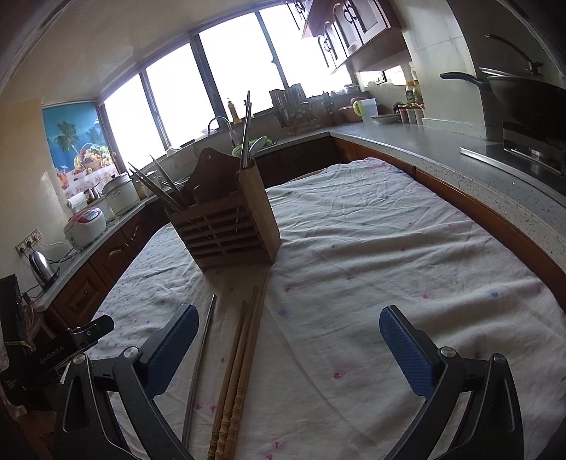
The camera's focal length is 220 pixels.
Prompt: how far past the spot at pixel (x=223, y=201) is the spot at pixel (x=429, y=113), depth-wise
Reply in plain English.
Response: The additional distance from the camera to the spot at pixel (x=429, y=113), beyond the spot at pixel (x=223, y=201), is 31.6 centimeters.

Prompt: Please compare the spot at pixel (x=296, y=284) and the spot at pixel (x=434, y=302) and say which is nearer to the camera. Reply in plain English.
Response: Between the spot at pixel (x=296, y=284) and the spot at pixel (x=434, y=302), the one closer to the camera is the spot at pixel (x=434, y=302).

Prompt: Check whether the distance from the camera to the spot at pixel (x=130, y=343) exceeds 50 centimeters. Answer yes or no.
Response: no

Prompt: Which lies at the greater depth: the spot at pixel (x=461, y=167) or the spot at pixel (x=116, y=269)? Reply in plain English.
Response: Ranking the spot at pixel (x=461, y=167) and the spot at pixel (x=116, y=269) by depth, the farther comes out as the spot at pixel (x=116, y=269).

